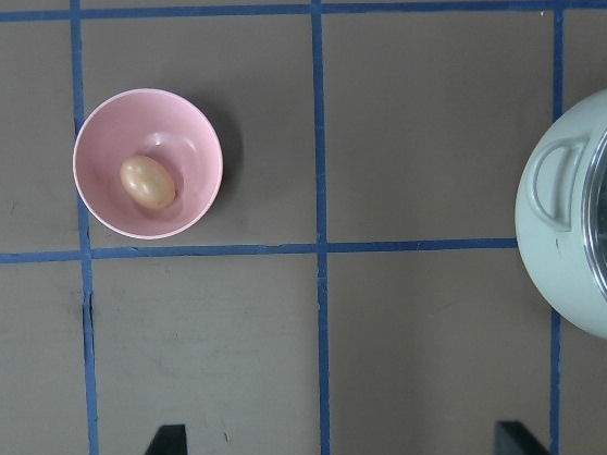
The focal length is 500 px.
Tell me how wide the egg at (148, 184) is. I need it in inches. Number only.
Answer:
2.3
